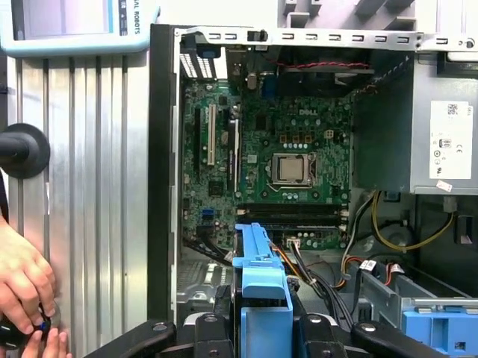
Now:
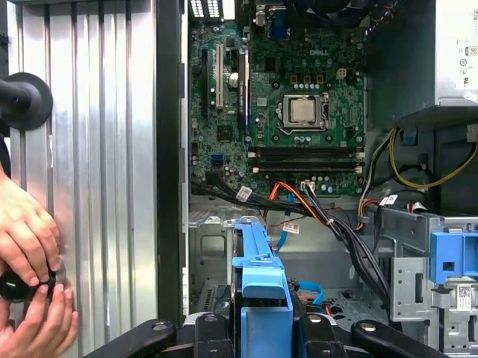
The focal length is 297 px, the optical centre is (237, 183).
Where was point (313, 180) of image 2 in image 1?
[299, 236]
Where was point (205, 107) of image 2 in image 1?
[197, 163]
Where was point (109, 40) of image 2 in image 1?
[105, 93]
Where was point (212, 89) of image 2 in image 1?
[204, 147]
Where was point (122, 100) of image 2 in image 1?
[118, 151]
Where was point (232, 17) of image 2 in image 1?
[225, 77]
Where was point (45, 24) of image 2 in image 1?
[44, 77]
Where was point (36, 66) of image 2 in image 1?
[34, 117]
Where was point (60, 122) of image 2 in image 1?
[57, 172]
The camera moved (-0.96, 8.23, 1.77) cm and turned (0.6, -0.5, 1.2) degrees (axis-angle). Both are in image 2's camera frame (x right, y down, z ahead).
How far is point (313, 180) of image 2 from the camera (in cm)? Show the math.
In image 1: (299, 236)
Lens distortion: small
Without the rotation = (299, 236) rotated by (-0.6, 0.5, -1.2) degrees = (303, 238)
Shift in y = 238 - 180 = 58 px
Pixels from centre = 238 - 183 = 55 px
Depth = (focal length * move down - pixels from centre * move ahead) / shift = (297 * 8.23 - 55 * 1.77) / 58 = (2444.31 - 97.35) / 58 = 2346.96 / 58 = 40.5 cm
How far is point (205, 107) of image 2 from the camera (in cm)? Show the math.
In image 1: (197, 163)
Lens distortion: small
Without the rotation = (197, 163) rotated by (-0.6, 0.5, -1.2) degrees = (199, 167)
Shift in y = 167 - 107 = 60 px
Pixels from centre = 167 - 183 = -16 px
Depth = (focal length * move down - pixels from centre * move ahead) / shift = (297 * 8.23 - (-16) * 1.77) / 60 = (2444.31 - (-28.32)) / 60 = 2472.63 / 60 = 41.2 cm
